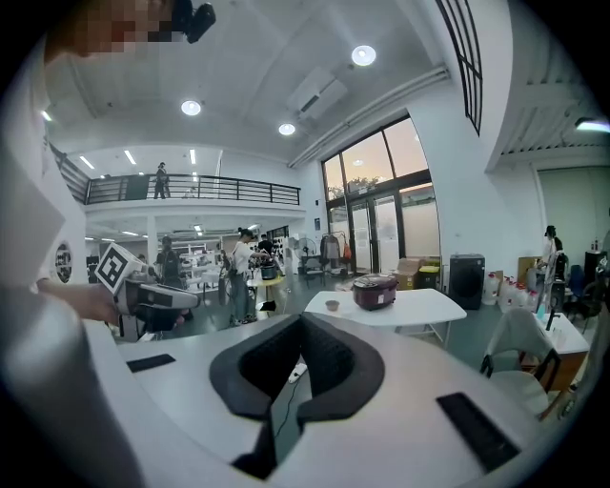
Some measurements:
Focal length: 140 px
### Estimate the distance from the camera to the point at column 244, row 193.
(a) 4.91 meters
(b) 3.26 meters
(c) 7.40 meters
(a)

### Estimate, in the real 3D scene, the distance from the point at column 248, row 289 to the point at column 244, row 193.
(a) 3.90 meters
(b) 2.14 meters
(a)

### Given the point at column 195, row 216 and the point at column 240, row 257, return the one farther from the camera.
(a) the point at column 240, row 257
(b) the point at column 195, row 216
(b)

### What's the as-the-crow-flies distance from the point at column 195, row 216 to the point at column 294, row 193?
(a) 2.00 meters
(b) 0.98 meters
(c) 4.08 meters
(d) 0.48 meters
(c)

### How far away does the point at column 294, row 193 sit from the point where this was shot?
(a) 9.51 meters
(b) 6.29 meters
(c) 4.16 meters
(b)

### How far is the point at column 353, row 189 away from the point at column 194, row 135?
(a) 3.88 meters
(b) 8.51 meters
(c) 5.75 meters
(c)

